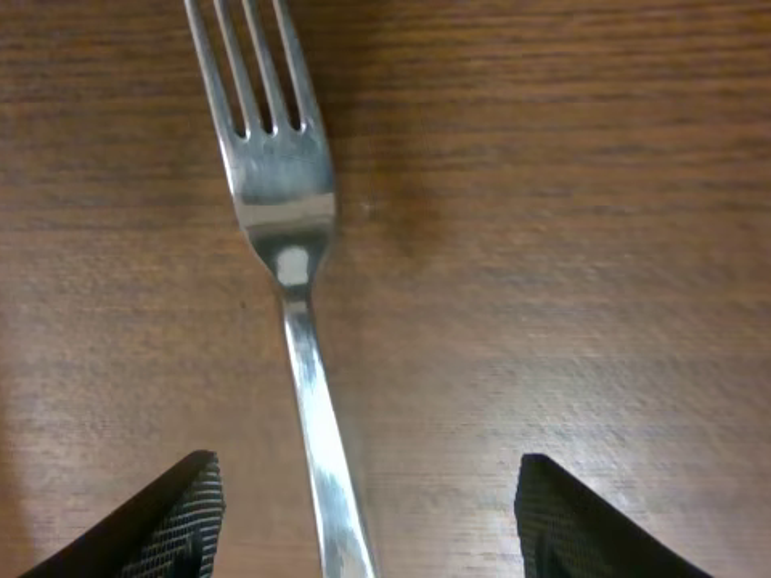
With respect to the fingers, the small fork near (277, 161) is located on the left.
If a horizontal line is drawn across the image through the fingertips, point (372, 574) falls below it.
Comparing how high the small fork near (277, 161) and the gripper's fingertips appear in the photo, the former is higher.
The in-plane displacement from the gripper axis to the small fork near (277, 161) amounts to 1 in to the left and 2 in up.
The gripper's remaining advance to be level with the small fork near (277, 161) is 2 in.
